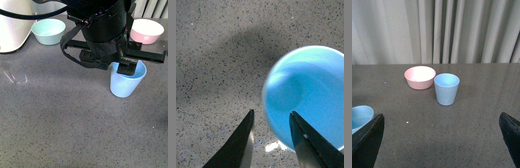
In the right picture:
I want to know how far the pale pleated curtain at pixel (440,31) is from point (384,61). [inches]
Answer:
~12.7 inches
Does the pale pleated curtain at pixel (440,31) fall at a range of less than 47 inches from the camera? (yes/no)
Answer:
yes
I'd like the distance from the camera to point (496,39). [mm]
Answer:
~656 millimetres
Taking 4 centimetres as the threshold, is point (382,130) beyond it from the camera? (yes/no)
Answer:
yes
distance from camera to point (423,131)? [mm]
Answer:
~364 millimetres
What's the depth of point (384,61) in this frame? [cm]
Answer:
~71.4 centimetres
